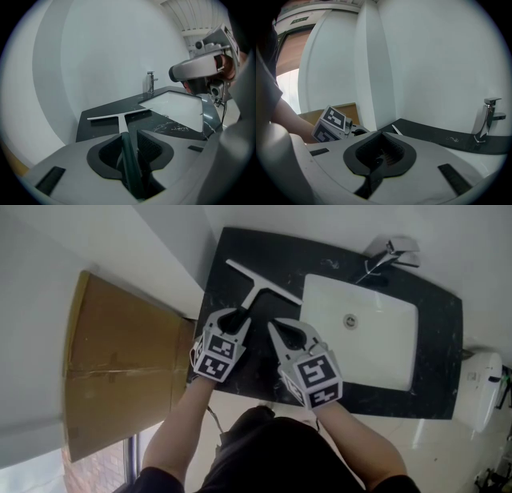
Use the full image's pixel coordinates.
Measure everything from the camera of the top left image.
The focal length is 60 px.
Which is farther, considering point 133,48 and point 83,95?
point 133,48

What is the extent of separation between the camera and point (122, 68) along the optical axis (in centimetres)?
33.6

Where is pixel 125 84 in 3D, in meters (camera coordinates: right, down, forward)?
(-0.022, -0.123, 0.374)

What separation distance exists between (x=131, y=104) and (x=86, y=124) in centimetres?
21.9

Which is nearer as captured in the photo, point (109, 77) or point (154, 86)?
point (109, 77)

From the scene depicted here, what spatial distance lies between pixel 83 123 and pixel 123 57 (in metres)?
0.40

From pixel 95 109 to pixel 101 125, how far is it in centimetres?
14.1

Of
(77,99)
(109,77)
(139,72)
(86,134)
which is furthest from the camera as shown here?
(139,72)

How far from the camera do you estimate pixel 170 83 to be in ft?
2.19

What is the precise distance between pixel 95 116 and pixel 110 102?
0.14 m

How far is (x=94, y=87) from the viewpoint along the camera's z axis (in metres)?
0.28

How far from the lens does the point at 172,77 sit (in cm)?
8.8

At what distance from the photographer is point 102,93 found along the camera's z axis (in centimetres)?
31.8

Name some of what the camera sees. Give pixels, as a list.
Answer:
- dark handle [129, 160]
- white T-shaped blade [119, 117]

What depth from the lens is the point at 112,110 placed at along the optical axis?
0.897ft

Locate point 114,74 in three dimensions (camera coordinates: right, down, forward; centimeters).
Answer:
(-8.0, -16.6, 32.3)

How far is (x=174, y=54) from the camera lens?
0.58 metres

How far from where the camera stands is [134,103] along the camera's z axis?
12.59 inches
